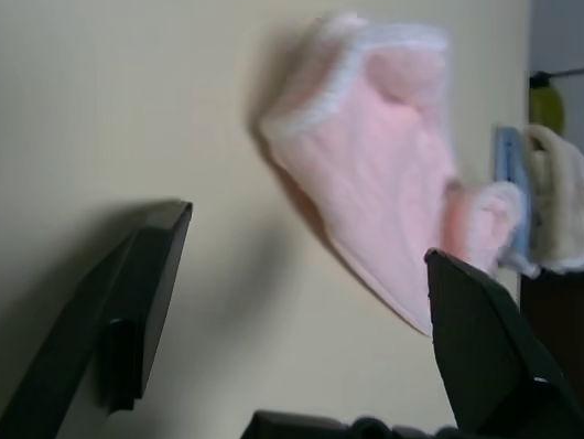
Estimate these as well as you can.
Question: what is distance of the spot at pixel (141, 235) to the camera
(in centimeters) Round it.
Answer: 9 cm

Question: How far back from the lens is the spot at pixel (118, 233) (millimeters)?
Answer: 121 mm

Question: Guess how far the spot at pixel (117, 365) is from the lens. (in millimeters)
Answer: 75 mm

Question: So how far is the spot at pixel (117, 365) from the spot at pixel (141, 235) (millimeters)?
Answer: 26 mm

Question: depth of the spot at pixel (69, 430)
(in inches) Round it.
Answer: 2 in

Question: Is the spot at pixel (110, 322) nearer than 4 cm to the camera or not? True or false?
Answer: false

